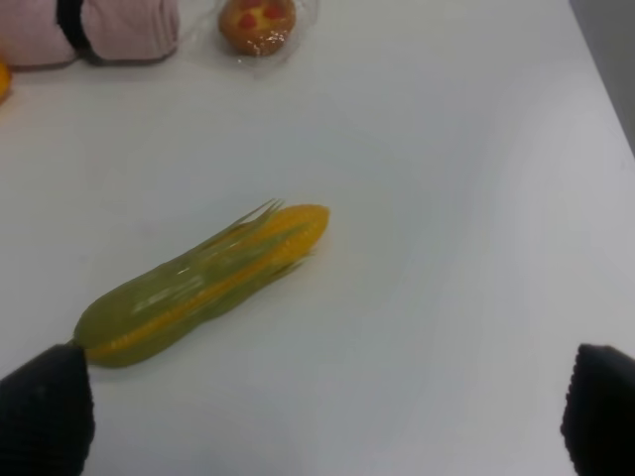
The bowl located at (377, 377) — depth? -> not found
Report the depth value at the corn cob located at (198, 283). -> 39 cm
The point at (240, 425) or the point at (174, 92): which one is farther away from the camera? -> the point at (174, 92)
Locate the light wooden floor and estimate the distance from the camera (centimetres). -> can't see any light wooden floor
